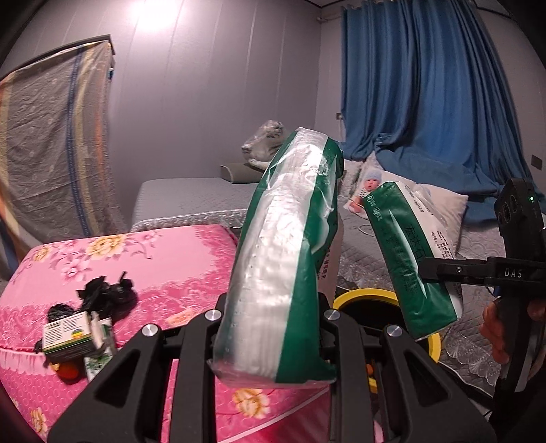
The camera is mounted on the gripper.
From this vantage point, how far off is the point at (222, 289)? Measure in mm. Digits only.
374
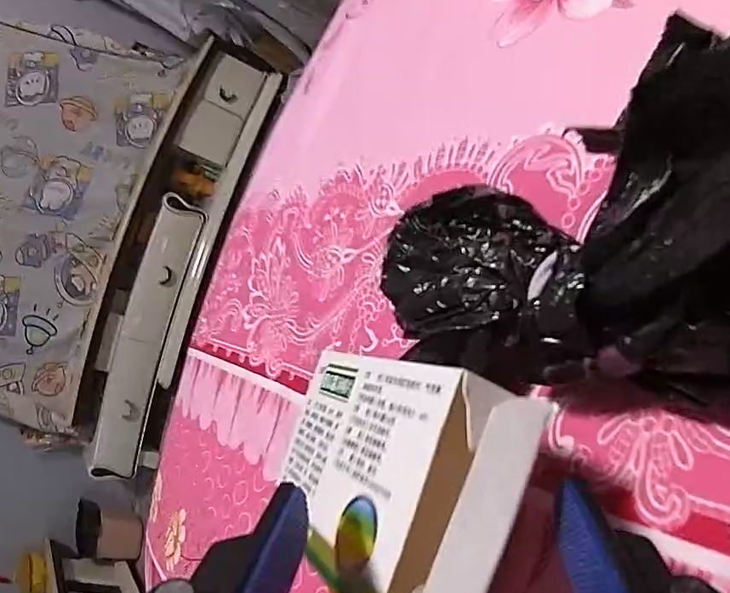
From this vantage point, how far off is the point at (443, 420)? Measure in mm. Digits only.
113
